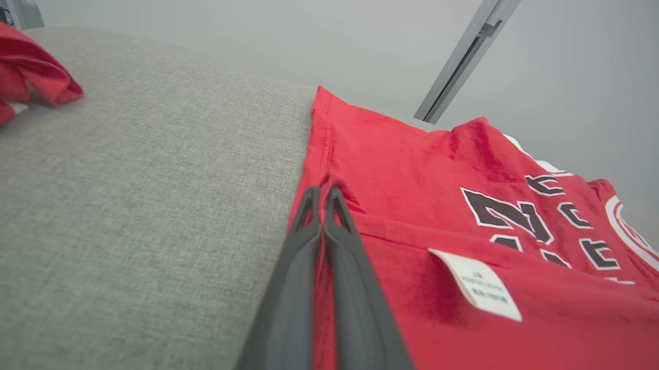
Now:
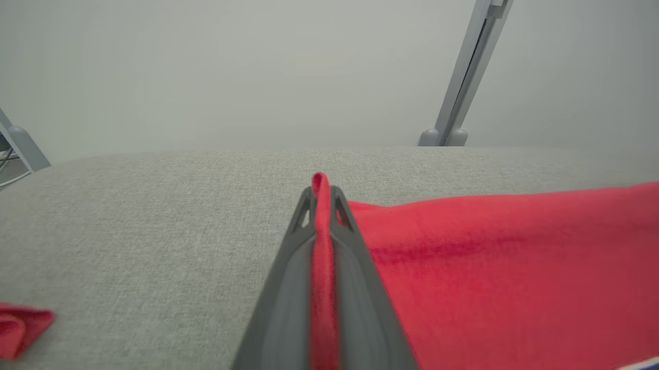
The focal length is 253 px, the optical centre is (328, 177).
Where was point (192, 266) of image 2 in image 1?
[193, 101]
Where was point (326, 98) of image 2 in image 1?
[327, 60]
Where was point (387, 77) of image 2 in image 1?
[384, 57]
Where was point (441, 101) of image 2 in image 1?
[424, 94]
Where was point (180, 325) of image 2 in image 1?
[179, 123]
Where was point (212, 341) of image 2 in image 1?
[200, 136]
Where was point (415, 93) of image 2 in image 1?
[404, 79]
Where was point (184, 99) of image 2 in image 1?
[199, 21]
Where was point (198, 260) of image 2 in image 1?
[198, 100]
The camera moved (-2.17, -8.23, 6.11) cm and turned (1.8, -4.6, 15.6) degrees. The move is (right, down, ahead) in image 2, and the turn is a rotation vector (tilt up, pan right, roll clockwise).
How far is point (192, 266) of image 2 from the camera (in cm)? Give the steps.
Same point in image 1: (193, 101)
Lens distortion: small
Corrected for the turn = (193, 101) rotated by (-1.8, 4.6, -15.6) degrees = (205, 147)
Shift in y = 147 - 266 = -119 px
Pixels from centre = 147 - 177 = -30 px
Depth = (focal length * move down - pixels from centre * move ahead) / shift = (253 * (-8.23) - (-30) * 6.11) / (-119) = (-2082.19 - (-183.3)) / (-119) = -1898.89 / (-119) = 16.0 cm
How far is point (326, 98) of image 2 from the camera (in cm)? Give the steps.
Same point in image 1: (327, 60)
Lens distortion: small
Corrected for the turn = (327, 60) rotated by (-1.8, 4.6, -15.6) degrees = (317, 71)
Shift in y = 71 - 98 = -27 px
Pixels from centre = 71 - 177 = -106 px
Depth = (focal length * move down - pixels from centre * move ahead) / shift = (253 * (-8.23) - (-106) * 6.11) / (-27) = (-2082.19 - (-647.66)) / (-27) = -1434.53 / (-27) = 53.1 cm
